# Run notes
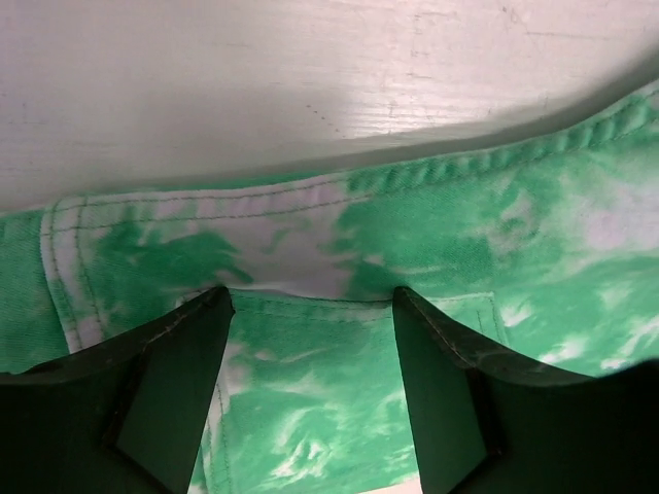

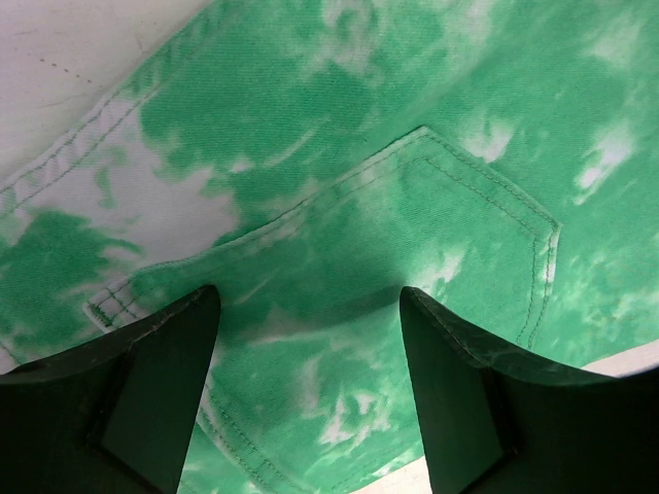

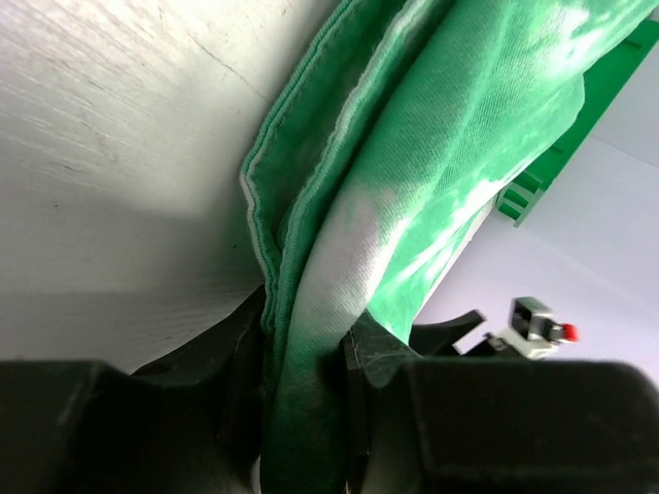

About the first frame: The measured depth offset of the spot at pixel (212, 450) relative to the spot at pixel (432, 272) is twenty-four millimetres.
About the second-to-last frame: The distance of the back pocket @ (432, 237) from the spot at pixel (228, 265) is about seventy-four millimetres.
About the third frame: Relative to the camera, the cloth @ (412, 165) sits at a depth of ninety-five millimetres.
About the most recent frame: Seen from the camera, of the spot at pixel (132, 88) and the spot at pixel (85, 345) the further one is the spot at pixel (85, 345).
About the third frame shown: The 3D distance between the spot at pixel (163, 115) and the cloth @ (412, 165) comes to fifty-five millimetres.
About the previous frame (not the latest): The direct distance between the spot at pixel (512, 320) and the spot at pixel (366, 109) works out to one hundred twenty millimetres.
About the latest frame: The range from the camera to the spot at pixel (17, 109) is fifty-four millimetres.
